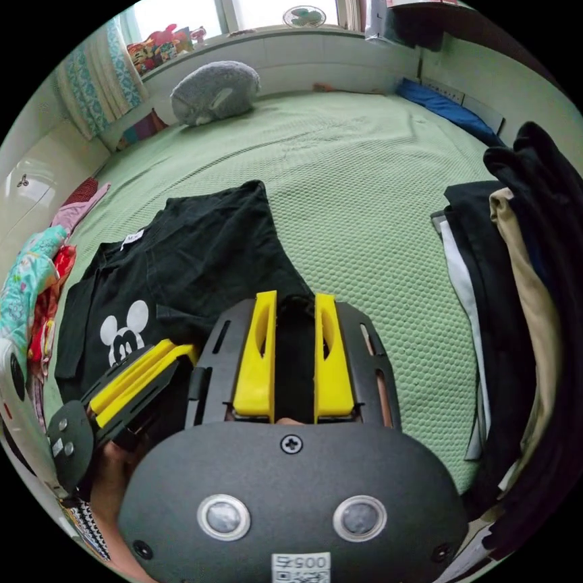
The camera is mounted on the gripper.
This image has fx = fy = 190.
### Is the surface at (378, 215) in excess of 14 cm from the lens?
Yes

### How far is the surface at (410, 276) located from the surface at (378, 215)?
About 9.5 cm

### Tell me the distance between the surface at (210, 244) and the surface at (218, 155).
About 31.5 cm

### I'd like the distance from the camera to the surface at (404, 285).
About 17.6 cm

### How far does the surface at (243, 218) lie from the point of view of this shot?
About 22.4 cm

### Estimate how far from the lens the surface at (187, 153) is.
About 43.3 cm

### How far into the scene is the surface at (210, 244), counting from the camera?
About 22.2 cm

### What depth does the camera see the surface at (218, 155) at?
About 37.0 cm

